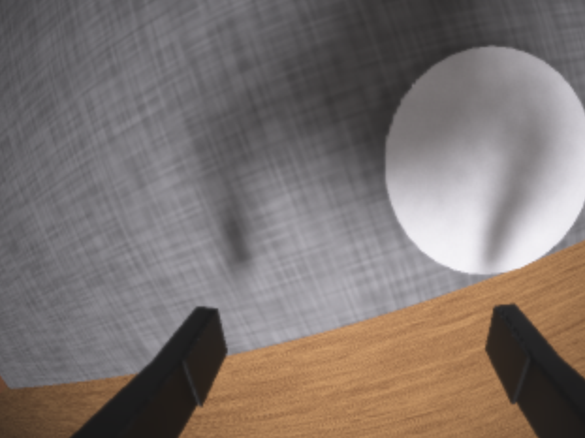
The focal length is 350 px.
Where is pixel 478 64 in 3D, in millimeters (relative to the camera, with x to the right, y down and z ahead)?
(63, -55, 101)

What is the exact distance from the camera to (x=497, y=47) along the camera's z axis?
98 mm

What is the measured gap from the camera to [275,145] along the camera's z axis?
0.411ft

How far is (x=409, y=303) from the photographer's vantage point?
13.7 centimetres

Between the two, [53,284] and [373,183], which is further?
[53,284]

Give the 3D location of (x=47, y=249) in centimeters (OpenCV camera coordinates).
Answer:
(-13.2, 1.5, 15.7)

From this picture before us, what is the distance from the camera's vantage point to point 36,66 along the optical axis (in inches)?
5.08

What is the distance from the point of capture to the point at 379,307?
0.139 metres

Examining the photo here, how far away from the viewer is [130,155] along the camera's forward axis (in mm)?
135

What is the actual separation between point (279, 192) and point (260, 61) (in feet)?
0.160

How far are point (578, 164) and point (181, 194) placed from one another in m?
0.160

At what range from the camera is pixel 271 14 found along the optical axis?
4.37 inches

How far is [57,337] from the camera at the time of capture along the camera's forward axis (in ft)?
0.581

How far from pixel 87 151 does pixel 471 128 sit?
156mm

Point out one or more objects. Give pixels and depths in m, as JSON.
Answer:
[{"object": "coaster", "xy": [488, 160], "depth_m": 0.111}]

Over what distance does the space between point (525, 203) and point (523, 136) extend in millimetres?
27

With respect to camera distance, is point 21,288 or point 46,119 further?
point 21,288
